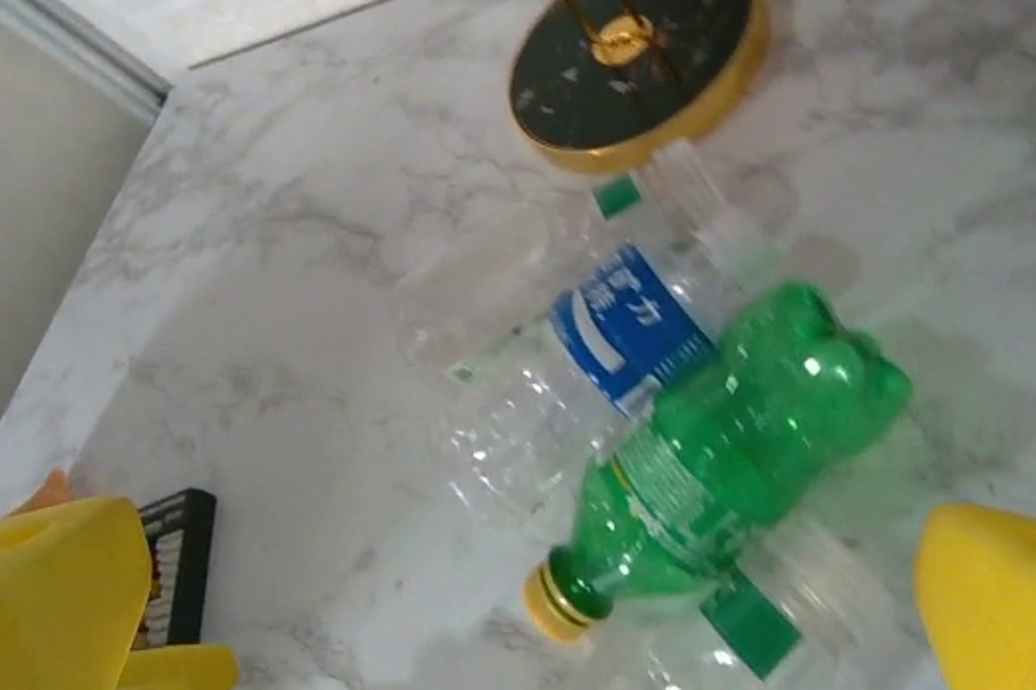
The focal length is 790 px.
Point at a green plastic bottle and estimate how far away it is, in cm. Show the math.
Position in the image: (798, 392)
Edge pixels: (646, 424), (753, 530)
Size in the image = sqrt((753 - 646)**2 + (530 - 424)**2) = 151 px
True size ~ 4.8 cm
Distance = focal length * true size / size in the image = 790 * 4.8 / 151 = 25.1 cm
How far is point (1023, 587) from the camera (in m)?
0.075
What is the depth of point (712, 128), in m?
0.401
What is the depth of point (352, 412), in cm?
44.0
